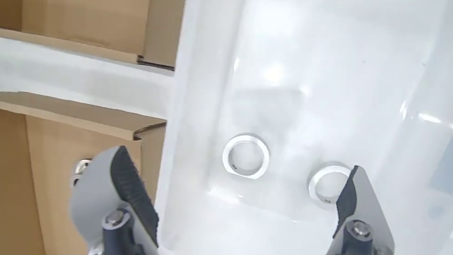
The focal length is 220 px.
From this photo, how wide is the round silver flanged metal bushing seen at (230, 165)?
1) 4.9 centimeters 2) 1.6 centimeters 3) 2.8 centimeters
1
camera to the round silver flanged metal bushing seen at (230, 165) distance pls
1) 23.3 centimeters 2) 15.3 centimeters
1
